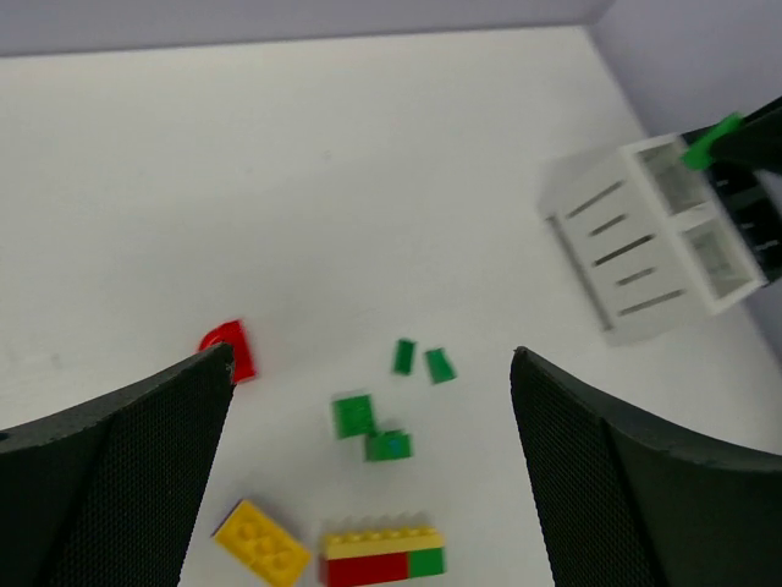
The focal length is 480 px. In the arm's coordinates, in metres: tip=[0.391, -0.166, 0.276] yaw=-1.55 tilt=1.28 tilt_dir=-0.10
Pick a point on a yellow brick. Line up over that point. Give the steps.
Yellow brick: at (370, 543)
Going straight down, the gripper lands at: (263, 433)
Offset right in the picture ≈ 0.084 m
Offset up in the picture ≈ -0.080 m
Picture right, in the arm's axes = (cos(yaw), sin(yaw)) = (cos(-1.55), sin(-1.55)) = (0.021, -1.000)
Picture up, in the arm's axes = (-sin(yaw), cos(yaw)) = (1.000, 0.021)
Move = offset right × picture right + offset up × picture up = 0.084 × (0.021, -1.000) + (-0.080) × (1.000, 0.021) = (-0.078, -0.086) m
Goal = tip + move = (0.391, -0.166) + (-0.078, -0.086) = (0.313, -0.252) m
Distance to move = √((-0.078)² + (-0.086)²) = 0.116 m
Already lined up (within 0.02 m)? 0.116 ≥ 0.02, so no
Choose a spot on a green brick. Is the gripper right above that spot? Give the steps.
Green brick: at (424, 563)
Going straight down, the gripper lands at: (263, 433)
Offset right in the picture ≈ 0.129 m
Offset up in the picture ≈ -0.095 m
Picture right, in the arm's axes = (cos(yaw), sin(yaw)) = (cos(-1.55), sin(-1.55)) = (0.021, -1.000)
Picture up, in the arm's axes = (-sin(yaw), cos(yaw)) = (1.000, 0.021)
Move = offset right × picture right + offset up × picture up = 0.129 × (0.021, -1.000) + (-0.095) × (1.000, 0.021) = (-0.092, -0.131) m
Goal = tip + move = (0.391, -0.166) + (-0.092, -0.131) = (0.299, -0.297) m
Distance to move = √((-0.092)² + (-0.131)²) = 0.160 m
Lined up (within 0.02 m)? 0.160 ≥ 0.02, so no
